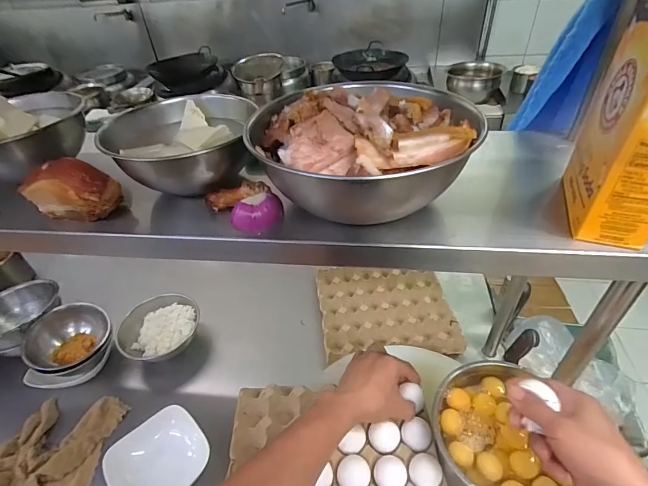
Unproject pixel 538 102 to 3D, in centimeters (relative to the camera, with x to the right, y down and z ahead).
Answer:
(27.6, -18.1, 47.6)

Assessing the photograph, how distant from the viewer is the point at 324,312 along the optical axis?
2.747ft

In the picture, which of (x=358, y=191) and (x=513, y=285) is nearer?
(x=358, y=191)

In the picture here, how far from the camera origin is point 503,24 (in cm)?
232.3

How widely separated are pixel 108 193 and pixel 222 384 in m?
0.56

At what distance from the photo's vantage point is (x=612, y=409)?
0.82 meters

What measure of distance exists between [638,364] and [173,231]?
1.97 meters

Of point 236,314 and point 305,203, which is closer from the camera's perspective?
point 305,203

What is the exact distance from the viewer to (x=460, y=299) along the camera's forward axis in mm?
891

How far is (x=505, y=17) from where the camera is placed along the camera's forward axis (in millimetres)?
2299

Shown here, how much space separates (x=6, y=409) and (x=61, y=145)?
0.69 m

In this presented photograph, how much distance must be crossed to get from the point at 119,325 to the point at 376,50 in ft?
7.33

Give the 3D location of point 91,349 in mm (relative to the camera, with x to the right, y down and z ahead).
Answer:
(-511, 235, 801)

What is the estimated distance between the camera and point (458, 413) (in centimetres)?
47.9

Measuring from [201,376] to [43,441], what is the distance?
29.9 centimetres

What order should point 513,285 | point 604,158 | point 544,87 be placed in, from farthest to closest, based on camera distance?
point 513,285 > point 544,87 > point 604,158

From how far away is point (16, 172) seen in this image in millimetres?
458

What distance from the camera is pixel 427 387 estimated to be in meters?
0.57

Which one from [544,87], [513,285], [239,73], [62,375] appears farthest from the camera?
[239,73]

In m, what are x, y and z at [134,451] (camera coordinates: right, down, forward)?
(-0.331, 0.364, 0.635)

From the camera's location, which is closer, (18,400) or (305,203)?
(305,203)

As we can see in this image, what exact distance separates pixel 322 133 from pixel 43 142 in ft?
1.23

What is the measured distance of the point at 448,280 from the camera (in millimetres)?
921
